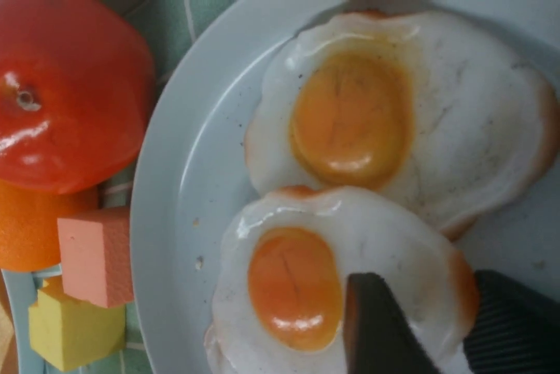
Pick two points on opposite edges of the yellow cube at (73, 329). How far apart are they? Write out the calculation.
Real span ≈ 5.4 cm
Edge pixels: (29, 309), (118, 350)
Apparent span = √((118 - 29)² + (350 - 309)²) = 98 px
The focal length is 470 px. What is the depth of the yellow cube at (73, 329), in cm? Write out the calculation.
Depth = focal length · real span / apparent span = 470 · 5.4 / 98 = 25.9 cm
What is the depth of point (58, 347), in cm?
24.3
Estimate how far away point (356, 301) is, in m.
0.099
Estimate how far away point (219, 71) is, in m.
0.183
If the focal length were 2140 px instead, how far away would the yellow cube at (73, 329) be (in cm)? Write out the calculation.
Depth = focal length · real span / apparent span = 2140 · 5.4 / 98 = 117.9 cm
